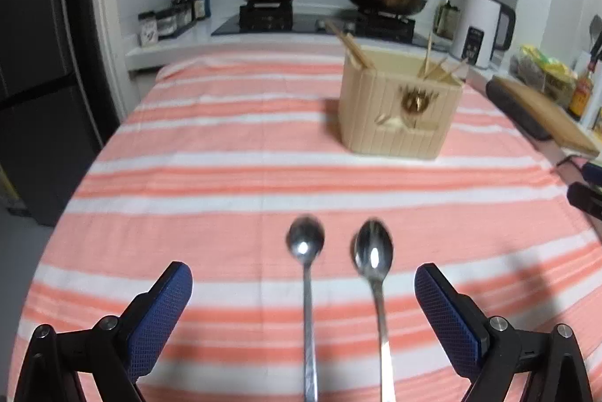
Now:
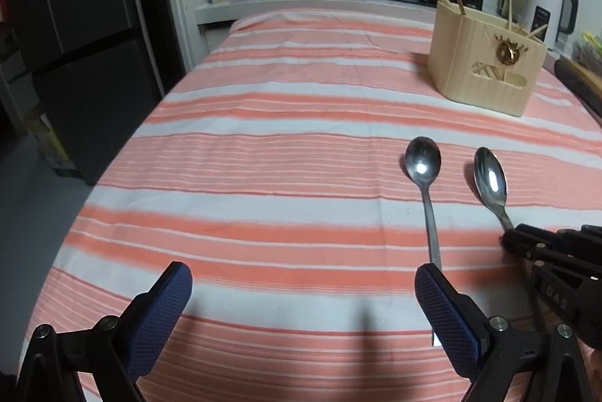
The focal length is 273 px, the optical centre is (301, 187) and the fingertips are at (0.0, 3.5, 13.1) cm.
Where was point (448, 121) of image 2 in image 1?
[346, 183]
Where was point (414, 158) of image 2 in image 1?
[297, 238]
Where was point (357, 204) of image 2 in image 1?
[241, 286]
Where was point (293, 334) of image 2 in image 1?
[191, 394]
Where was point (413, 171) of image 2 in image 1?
[295, 251]
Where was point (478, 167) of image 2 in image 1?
[361, 241]
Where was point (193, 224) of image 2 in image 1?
[114, 305]
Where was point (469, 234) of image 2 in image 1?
[345, 309]
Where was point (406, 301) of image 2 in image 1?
[279, 372]
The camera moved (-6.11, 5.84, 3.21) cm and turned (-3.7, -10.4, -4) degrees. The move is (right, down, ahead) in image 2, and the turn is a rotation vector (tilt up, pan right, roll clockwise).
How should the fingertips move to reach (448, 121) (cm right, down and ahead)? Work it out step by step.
Match in image 1: (346, 183)
Lens distortion: too large to triangulate
Estimated depth ~ 29.0 cm
Right of the camera ~ 17.8 cm
Down from the camera ~ -7.9 cm
Offset = (right, down, depth) - fingertips = (17.8, -7.9, 29.0) - (0.0, 3.5, 13.1) = (17.8, -11.4, 15.9) cm
If I closed now, would that point be between the fingertips? no
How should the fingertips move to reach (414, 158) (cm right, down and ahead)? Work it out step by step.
Match in image 1: (297, 238)
Lens distortion: too large to triangulate
Estimated depth ~ 22.6 cm
Right of the camera ~ 10.0 cm
Down from the camera ~ -2.5 cm
Offset = (right, down, depth) - fingertips = (10.0, -2.5, 22.6) - (0.0, 3.5, 13.1) = (10.0, -6.0, 9.5) cm
If I closed now, would that point be between the fingertips? no
